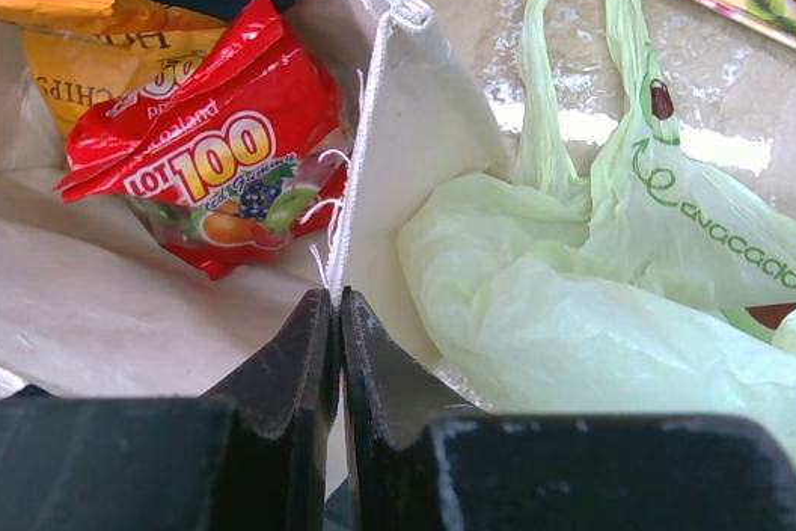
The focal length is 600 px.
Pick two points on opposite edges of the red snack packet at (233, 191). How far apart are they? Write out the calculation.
Actual size ≈ 11.6 cm
Endpoints: (158, 78), (276, 256)
Apparent size = sqrt((276 - 158)^2 + (256 - 78)^2) = 214 px
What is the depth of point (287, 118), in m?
0.268
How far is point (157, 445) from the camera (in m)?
0.032
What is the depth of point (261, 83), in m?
0.256
